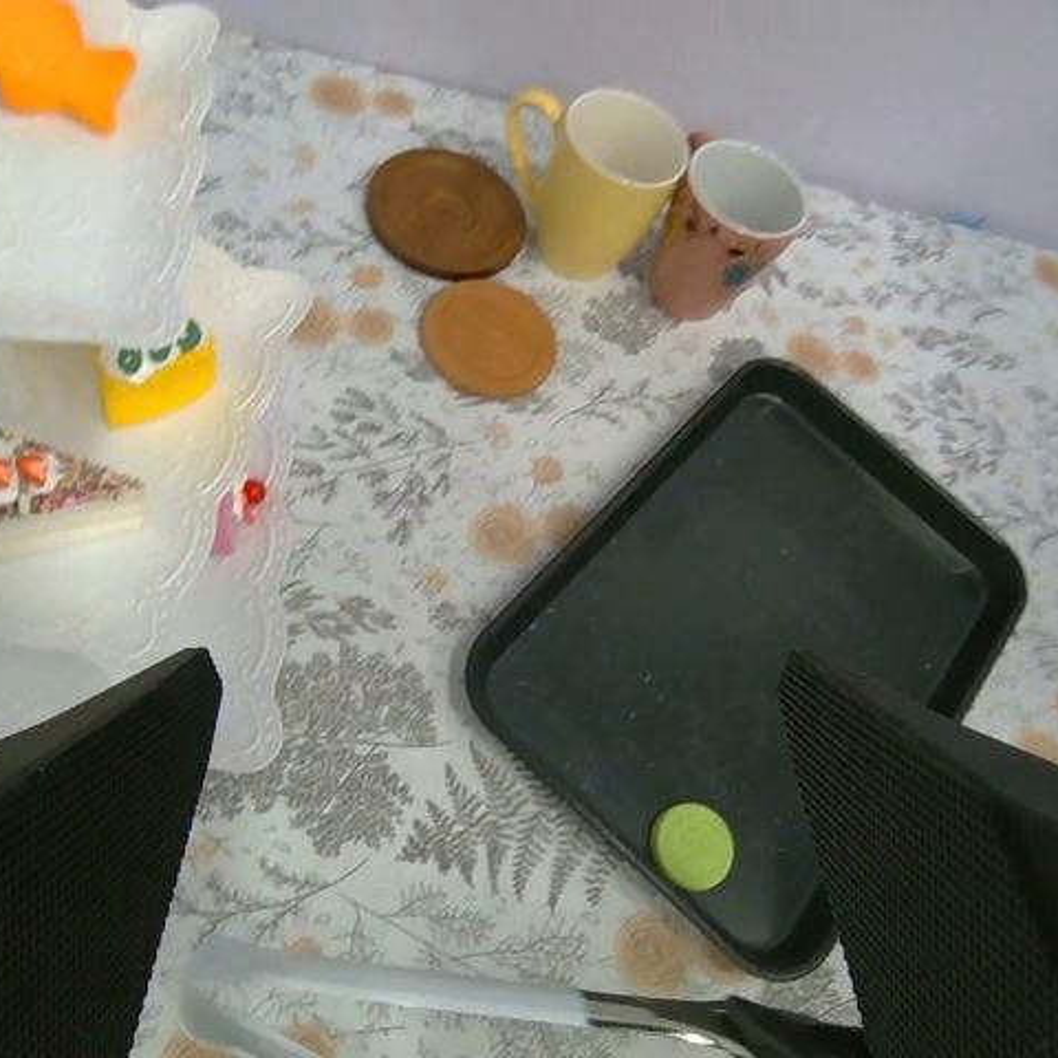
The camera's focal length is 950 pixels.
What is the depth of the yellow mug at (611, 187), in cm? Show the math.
True span ≈ 9.8 cm
Endpoints: (584, 94), (629, 249)
Span in pixels = sqrt((629 - 584)^2 + (249 - 94)^2) = 161 px
Distance = focal length * true span / span in pixels = 950 * 9.8 / 161 = 57.8 cm
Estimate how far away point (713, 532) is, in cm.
59.8
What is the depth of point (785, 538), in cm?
61.1
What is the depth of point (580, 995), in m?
0.449
